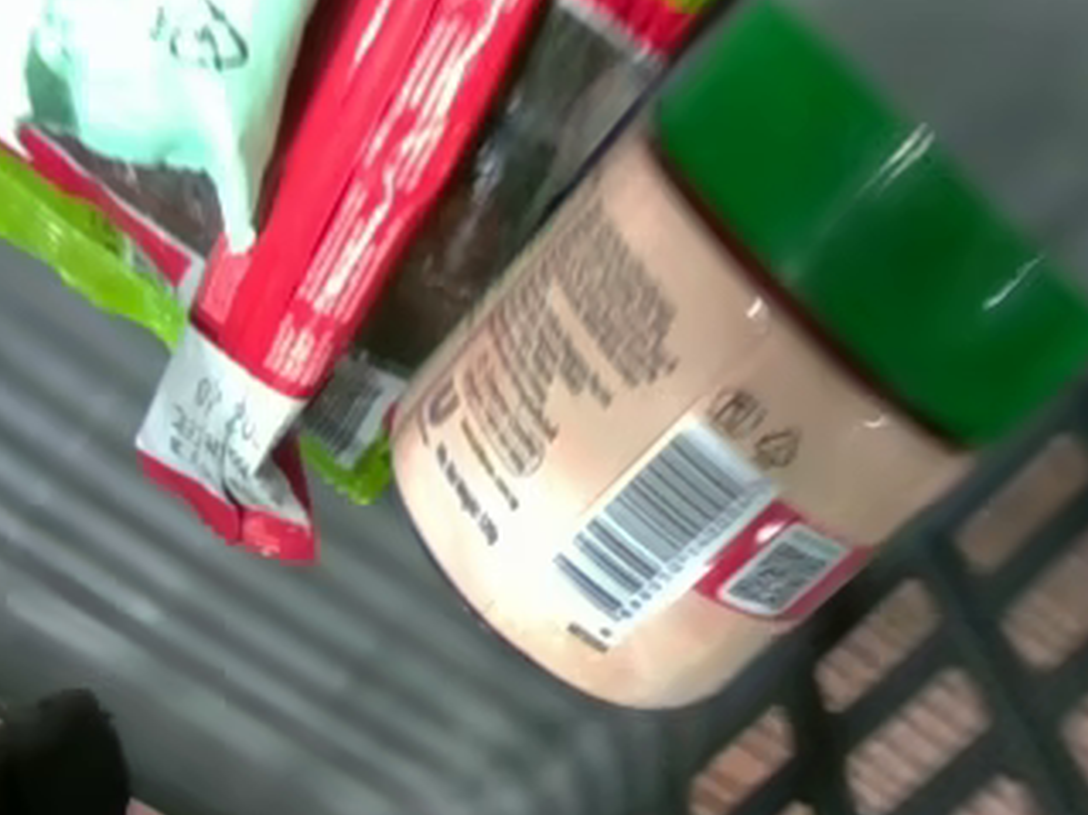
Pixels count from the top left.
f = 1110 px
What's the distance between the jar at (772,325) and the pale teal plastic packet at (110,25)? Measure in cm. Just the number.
8.9
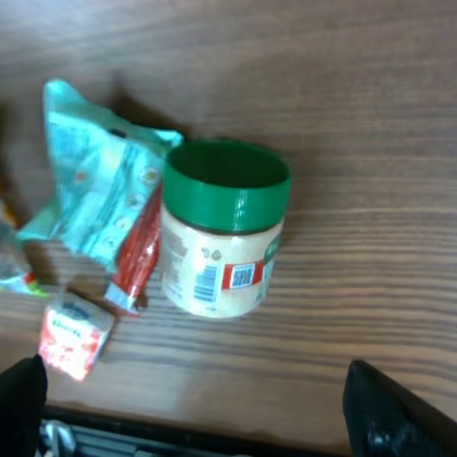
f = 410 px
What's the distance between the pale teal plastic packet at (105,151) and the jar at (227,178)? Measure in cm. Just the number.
7.5
